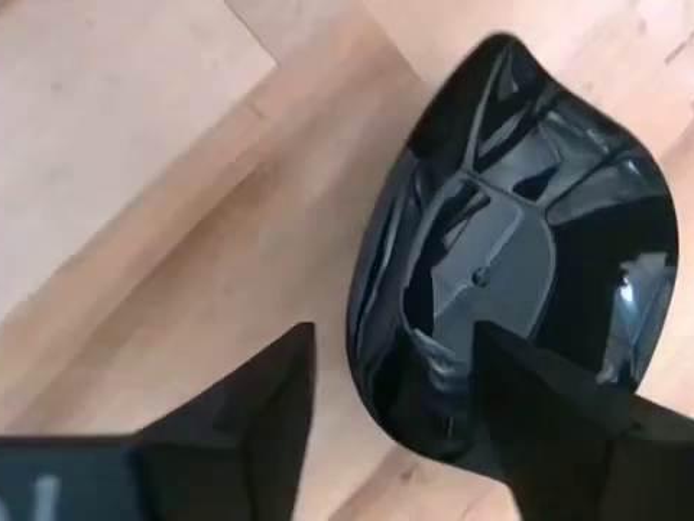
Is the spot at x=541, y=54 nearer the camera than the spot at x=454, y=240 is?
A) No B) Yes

A

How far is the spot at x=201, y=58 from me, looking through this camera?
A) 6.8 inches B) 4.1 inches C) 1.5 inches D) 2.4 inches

B

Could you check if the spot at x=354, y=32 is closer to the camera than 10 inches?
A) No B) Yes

B

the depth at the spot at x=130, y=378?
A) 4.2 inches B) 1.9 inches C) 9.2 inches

A

